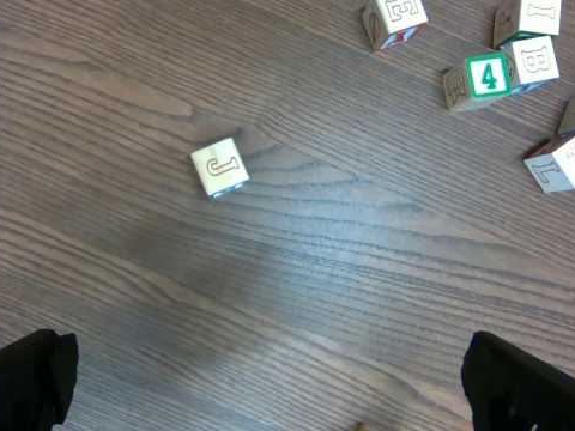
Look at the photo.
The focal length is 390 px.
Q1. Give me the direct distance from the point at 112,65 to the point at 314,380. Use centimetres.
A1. 27.4 centimeters

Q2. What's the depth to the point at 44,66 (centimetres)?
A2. 26.8 centimeters

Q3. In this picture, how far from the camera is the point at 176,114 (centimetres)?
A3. 28.0 centimeters

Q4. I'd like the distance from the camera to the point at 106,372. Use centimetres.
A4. 26.5 centimeters

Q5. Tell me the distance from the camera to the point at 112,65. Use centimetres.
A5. 27.5 centimeters

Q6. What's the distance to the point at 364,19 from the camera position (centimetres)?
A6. 30.1 centimeters

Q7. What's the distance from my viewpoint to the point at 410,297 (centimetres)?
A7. 29.8 centimeters

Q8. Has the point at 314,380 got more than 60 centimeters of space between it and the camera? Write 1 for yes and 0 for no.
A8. 0

